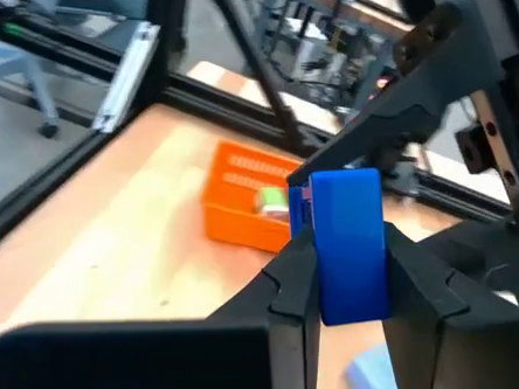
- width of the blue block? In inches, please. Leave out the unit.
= 0.6
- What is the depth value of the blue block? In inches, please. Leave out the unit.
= 3.5
